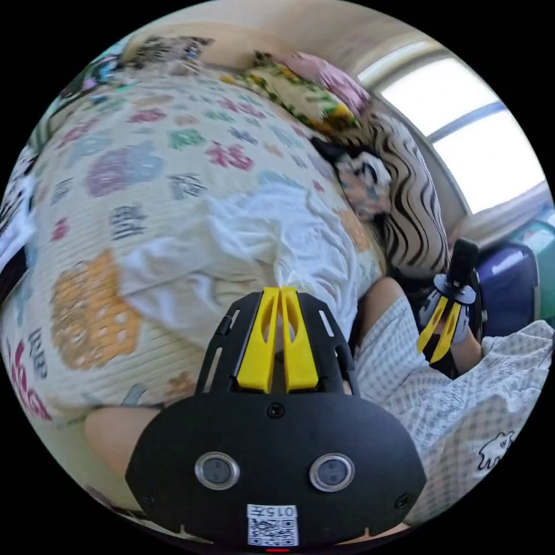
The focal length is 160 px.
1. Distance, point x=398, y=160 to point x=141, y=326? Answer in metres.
0.958 metres
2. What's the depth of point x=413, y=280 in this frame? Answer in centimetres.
51.9 centimetres
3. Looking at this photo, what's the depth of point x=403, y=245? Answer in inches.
19.5 inches
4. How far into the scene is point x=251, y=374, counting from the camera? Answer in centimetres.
6.2 centimetres
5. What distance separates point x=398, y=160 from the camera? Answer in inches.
18.3 inches
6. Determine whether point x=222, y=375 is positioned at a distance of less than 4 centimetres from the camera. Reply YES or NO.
NO
